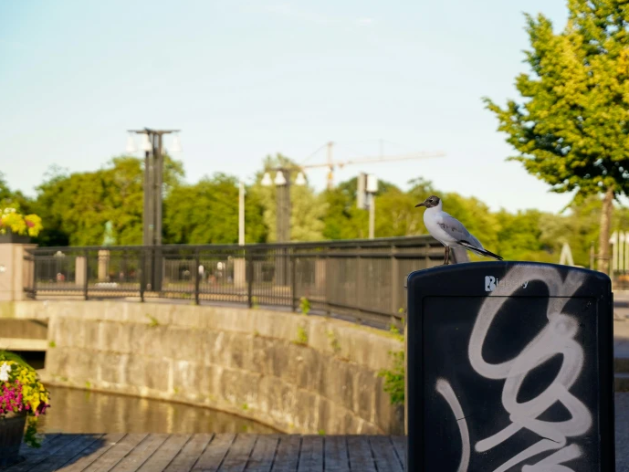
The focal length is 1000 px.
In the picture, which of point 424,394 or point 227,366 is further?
point 227,366

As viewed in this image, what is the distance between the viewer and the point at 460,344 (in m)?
3.85

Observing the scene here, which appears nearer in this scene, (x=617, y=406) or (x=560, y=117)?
(x=617, y=406)

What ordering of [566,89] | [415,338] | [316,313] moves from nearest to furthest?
[415,338] → [316,313] → [566,89]

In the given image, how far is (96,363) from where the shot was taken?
78.4ft

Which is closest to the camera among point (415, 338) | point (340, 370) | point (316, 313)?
point (415, 338)

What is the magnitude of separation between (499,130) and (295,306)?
9.57 meters

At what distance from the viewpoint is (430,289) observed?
12.6 ft

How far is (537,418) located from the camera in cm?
385

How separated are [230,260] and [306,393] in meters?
6.70

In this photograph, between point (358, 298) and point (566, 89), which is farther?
point (566, 89)

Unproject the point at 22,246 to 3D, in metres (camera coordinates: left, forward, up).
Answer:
(8.04, 27.68, -0.30)

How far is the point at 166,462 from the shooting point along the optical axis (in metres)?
8.12

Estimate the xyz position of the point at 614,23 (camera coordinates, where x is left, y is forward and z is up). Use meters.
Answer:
(-6.90, 23.03, 4.88)

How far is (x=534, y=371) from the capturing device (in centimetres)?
385

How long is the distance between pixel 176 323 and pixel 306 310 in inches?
212

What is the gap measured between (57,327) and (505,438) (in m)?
22.9

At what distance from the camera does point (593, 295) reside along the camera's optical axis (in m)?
3.85

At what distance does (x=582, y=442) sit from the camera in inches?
152

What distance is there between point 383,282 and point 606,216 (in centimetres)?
1279

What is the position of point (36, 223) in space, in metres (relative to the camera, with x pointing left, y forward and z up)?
(7.72, 27.99, 0.36)

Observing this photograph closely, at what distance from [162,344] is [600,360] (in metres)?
19.1

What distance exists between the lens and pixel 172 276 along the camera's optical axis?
79.6ft
